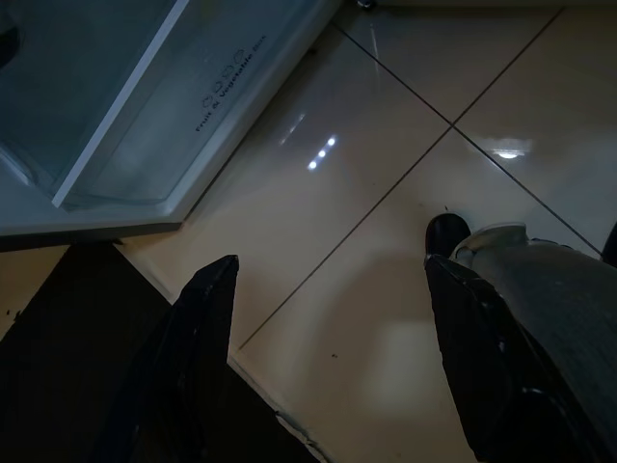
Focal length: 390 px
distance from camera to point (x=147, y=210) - 563 millimetres
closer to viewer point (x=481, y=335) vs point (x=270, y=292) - point (x=481, y=335)
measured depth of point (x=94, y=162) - 395 millimetres
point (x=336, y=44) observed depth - 591 millimetres
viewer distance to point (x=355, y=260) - 619 millimetres
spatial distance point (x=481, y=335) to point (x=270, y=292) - 587 millimetres
